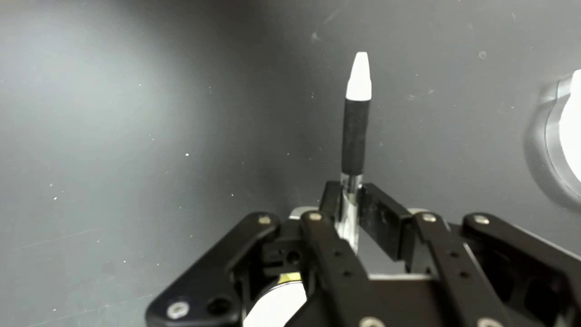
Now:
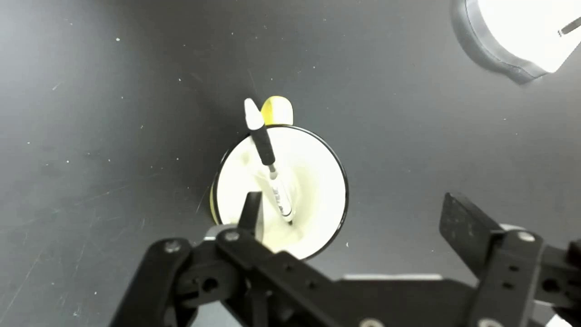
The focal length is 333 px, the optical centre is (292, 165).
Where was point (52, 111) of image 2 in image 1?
[122, 214]
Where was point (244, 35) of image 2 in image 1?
[299, 156]
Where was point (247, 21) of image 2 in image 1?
[303, 142]
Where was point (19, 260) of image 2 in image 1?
out of view
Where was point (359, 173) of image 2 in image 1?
hidden
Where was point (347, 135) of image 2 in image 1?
hidden
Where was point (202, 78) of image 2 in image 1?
[252, 195]
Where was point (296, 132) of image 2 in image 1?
hidden
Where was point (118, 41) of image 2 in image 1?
[186, 156]
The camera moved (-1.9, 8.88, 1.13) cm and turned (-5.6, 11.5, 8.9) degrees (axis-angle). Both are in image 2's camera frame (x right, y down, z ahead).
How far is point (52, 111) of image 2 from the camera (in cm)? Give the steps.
In image 1: (122, 214)
Lens distortion: small
With the camera's turn undone = (122, 214) rotated by (5.6, -11.5, -8.9) degrees = (39, 220)
Parallax in y = 220 - 111 = 109 px
Pixels from centre = 220 - 165 = 55 px
Depth = (focal length * move down - pixels from centre * move ahead) / parallax = (333 * 8.88 - 55 * 1.13) / 109 = (2957.04 - 62.15) / 109 = 2894.89 / 109 = 26.6 cm
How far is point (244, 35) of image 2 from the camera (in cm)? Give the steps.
In image 1: (299, 156)
Lens distortion: small
With the camera's turn undone = (299, 156) rotated by (5.6, -11.5, -8.9) degrees = (227, 127)
Parallax in y = 127 - 35 = 92 px
Pixels from centre = 127 - 165 = -38 px
Depth = (focal length * move down - pixels from centre * move ahead) / parallax = (333 * 8.88 - (-38) * 1.13) / 92 = (2957.04 - (-42.94)) / 92 = 2999.98 / 92 = 32.6 cm
